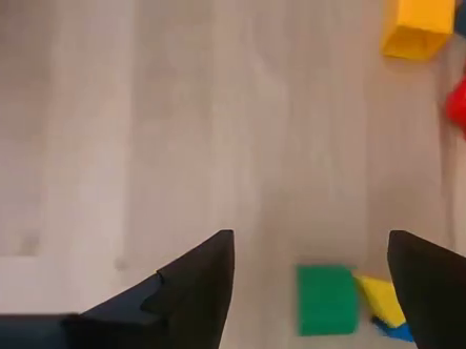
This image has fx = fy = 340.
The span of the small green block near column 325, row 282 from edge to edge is 3 centimeters.
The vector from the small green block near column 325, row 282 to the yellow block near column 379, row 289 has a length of 3 centimeters.
